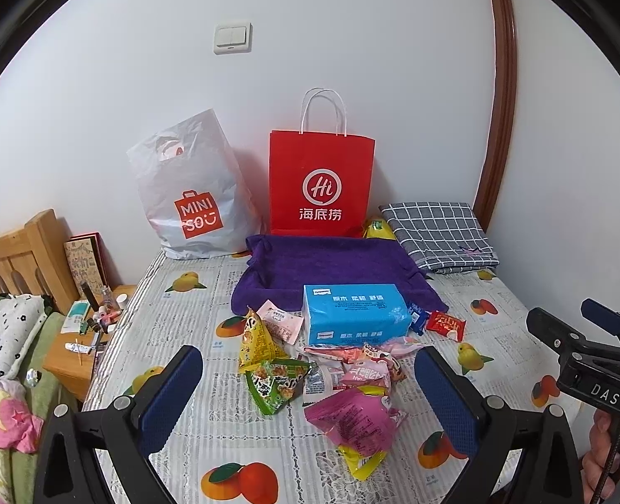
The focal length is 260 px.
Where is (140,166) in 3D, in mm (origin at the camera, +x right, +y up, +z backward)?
(-349, 187, -424)

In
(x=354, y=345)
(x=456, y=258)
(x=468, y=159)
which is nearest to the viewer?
(x=354, y=345)

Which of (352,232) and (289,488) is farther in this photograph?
(352,232)

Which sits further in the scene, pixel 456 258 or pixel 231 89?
pixel 456 258

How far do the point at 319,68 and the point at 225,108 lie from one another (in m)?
0.24

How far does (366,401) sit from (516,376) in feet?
1.02

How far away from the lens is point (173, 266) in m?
0.52

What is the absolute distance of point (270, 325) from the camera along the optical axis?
0.38 meters

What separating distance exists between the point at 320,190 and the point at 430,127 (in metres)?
0.40

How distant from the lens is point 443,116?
0.59 metres

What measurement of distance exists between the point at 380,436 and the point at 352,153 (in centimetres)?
50.9

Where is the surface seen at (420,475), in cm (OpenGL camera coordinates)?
(12.6, -24.6, -18.3)

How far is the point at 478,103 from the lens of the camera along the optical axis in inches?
22.55

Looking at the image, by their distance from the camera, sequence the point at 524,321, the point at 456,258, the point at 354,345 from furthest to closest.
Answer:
the point at 456,258 → the point at 524,321 → the point at 354,345

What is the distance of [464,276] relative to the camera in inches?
22.19

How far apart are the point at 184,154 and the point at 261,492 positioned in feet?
1.70

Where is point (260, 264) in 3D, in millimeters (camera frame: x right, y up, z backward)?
(-96, -24, -490)

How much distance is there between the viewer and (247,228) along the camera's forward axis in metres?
0.56

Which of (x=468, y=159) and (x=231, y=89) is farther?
(x=468, y=159)

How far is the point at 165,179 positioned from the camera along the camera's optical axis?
438mm

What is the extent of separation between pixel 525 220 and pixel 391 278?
1.690 ft

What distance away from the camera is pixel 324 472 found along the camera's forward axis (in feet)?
0.64

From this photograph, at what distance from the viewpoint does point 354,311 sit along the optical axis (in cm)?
34.8
